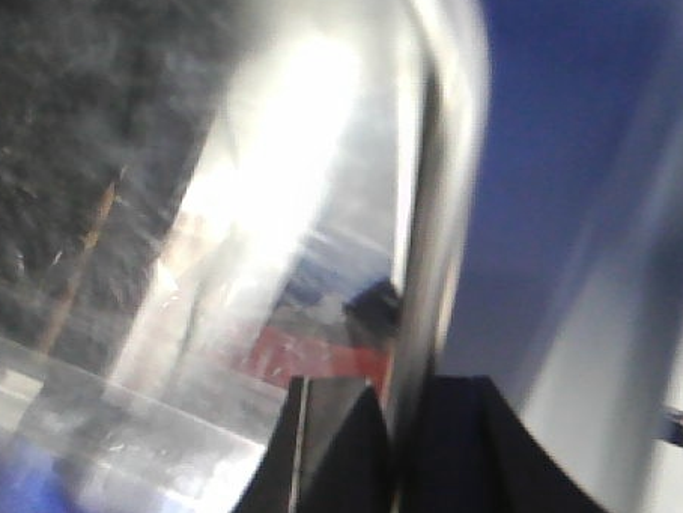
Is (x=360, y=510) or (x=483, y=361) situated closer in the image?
(x=360, y=510)

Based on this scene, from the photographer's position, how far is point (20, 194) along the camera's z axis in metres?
0.26

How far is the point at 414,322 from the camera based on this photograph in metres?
0.13

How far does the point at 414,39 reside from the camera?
271 mm

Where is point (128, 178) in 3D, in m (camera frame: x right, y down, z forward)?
(-0.070, -0.026, 0.249)

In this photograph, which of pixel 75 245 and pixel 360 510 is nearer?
pixel 360 510

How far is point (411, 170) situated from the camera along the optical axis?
0.24 m

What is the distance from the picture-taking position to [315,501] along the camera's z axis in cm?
8.9

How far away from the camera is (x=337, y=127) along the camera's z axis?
25.8cm

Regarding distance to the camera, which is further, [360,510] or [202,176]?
[202,176]

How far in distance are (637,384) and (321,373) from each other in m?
0.11

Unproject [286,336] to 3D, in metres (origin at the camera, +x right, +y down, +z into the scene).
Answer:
(-0.019, 0.028, 0.263)

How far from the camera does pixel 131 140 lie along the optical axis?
250 millimetres

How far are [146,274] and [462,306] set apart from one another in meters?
0.12

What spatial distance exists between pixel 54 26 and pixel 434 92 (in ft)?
0.42

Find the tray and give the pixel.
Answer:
(208, 194)

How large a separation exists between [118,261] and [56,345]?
0.04 metres

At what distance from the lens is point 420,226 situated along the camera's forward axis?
0.23 meters
